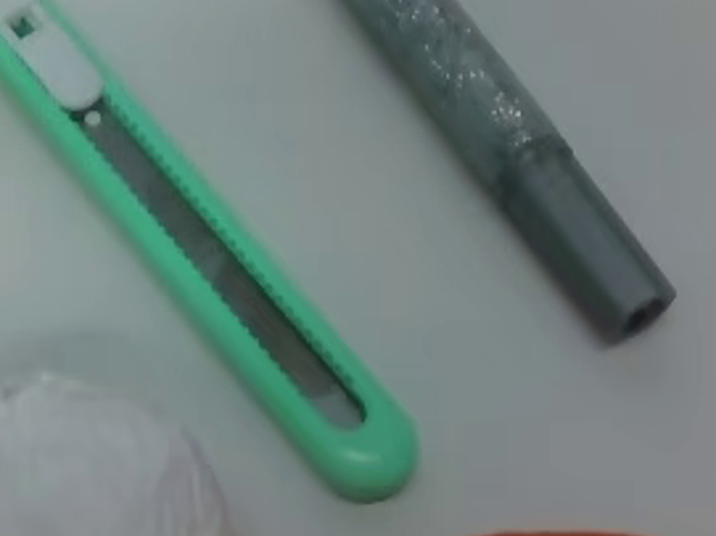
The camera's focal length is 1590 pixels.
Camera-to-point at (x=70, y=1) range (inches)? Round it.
11 inches
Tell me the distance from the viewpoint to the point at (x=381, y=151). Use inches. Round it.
11 inches
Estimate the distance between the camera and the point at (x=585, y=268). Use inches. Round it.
10 inches
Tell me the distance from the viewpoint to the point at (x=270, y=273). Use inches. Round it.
10 inches
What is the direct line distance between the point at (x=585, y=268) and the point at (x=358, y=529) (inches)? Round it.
2 inches
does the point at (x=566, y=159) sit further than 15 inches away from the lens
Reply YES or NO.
NO
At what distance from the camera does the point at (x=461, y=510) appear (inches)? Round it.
10 inches
